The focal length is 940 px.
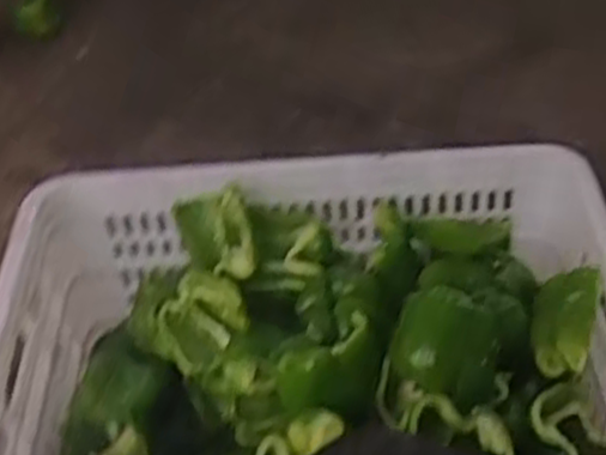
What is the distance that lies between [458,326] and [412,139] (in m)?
0.744

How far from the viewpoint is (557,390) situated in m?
0.797

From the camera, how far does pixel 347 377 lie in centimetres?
77.4

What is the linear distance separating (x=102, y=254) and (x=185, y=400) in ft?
0.597

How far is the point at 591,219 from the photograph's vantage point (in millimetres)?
896

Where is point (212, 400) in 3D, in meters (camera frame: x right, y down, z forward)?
(-0.082, 0.158, 0.871)

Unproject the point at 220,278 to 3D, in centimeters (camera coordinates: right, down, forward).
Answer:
(-7.7, 4.8, 88.6)

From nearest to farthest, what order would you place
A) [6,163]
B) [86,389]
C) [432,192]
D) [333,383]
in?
[333,383] → [86,389] → [432,192] → [6,163]

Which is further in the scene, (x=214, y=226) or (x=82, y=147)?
(x=82, y=147)

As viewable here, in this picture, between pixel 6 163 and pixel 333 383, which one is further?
pixel 6 163

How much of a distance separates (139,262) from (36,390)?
0.181 meters

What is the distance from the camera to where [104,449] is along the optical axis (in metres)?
0.864

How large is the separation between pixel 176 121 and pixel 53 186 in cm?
67.6

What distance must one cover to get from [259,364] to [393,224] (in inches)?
8.69

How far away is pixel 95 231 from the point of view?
3.139 feet

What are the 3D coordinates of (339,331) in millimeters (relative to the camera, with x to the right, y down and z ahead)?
(31, 88, 802)

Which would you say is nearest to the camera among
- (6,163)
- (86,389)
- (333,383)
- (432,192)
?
(333,383)

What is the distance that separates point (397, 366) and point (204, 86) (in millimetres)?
804

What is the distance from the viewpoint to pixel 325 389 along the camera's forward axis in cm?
78.0

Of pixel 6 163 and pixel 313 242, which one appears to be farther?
pixel 6 163

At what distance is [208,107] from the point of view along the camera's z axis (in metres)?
1.516

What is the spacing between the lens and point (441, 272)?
34.10 inches

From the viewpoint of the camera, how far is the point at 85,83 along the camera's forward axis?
1640 millimetres
